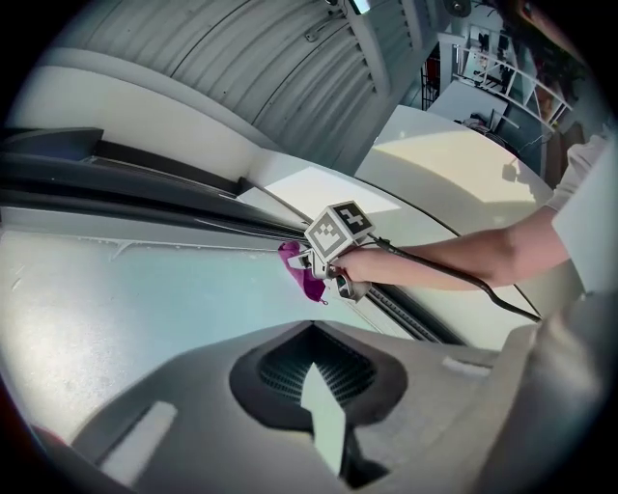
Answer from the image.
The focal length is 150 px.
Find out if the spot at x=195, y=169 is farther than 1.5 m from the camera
no
